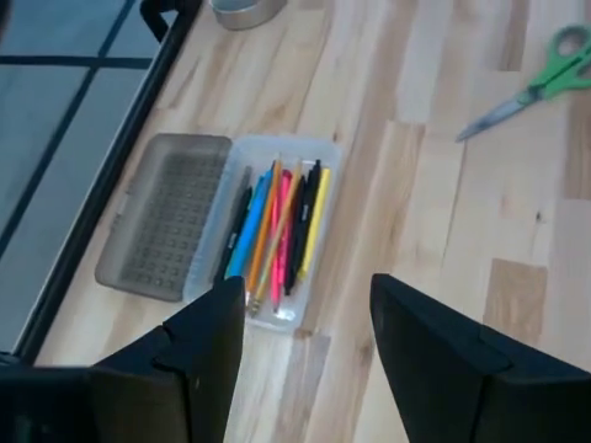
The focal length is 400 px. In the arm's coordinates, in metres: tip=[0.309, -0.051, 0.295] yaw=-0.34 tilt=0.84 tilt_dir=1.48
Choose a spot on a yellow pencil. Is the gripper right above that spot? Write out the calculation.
Yellow pencil: at (255, 302)
Spot straight below the gripper: (373, 383)
Offset right in the image ≈ -0.117 m
Offset up in the image ≈ 0.087 m
Image right, in the arm's axes = (cos(yaw), sin(yaw)) = (cos(-0.34), sin(-0.34)) = (0.943, -0.333)
Image up, in the arm's axes = (-sin(yaw), cos(yaw)) = (0.333, 0.943)
Move = offset right × image right + offset up × image up = -0.117 × (0.943, -0.333) + 0.087 × (0.333, 0.943) = (-0.081, 0.121) m
Goal = tip + move = (0.309, -0.051) + (-0.081, 0.121) = (0.228, 0.070) m
Length of the move = √((-0.081)² + 0.121²) = 0.146 m
Lined up (within 0.02 m)? 0.146 ≥ 0.02, so no
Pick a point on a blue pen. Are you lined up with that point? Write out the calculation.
Blue pen: at (250, 229)
Spot straight below the gripper: (373, 383)
Offset right in the image ≈ -0.118 m
Offset up in the image ≈ 0.167 m
Image right, in the arm's axes = (cos(yaw), sin(yaw)) = (cos(-0.34), sin(-0.34)) = (0.943, -0.333)
Image up, in the arm's axes = (-sin(yaw), cos(yaw)) = (0.333, 0.943)
Move = offset right × image right + offset up × image up = -0.118 × (0.943, -0.333) + 0.167 × (0.333, 0.943) = (-0.056, 0.197) m
Goal = tip + move = (0.309, -0.051) + (-0.056, 0.197) = (0.253, 0.146) m
Length of the move = √((-0.056)² + 0.197²) = 0.205 m
Lined up (within 0.02 m)? 0.205 ≥ 0.02, so no
